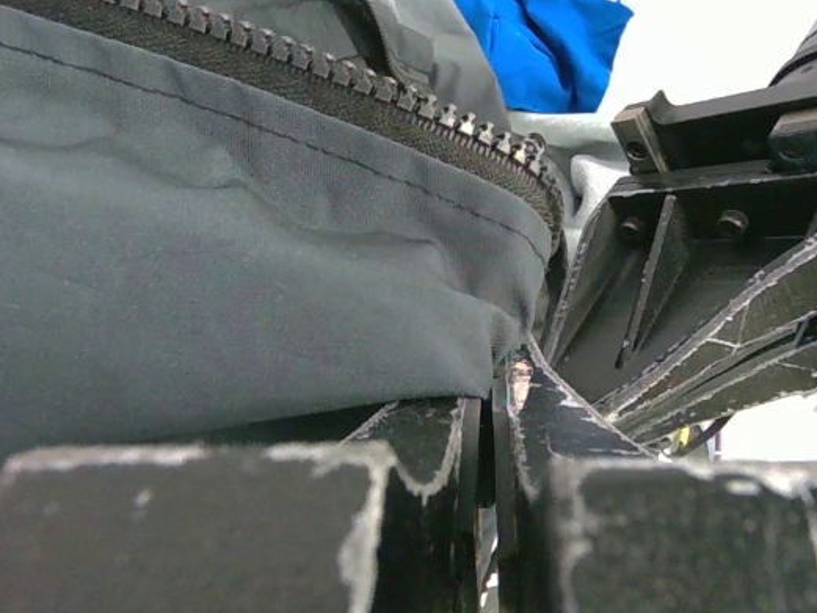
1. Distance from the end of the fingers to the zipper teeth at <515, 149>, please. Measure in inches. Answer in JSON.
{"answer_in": 2.0}
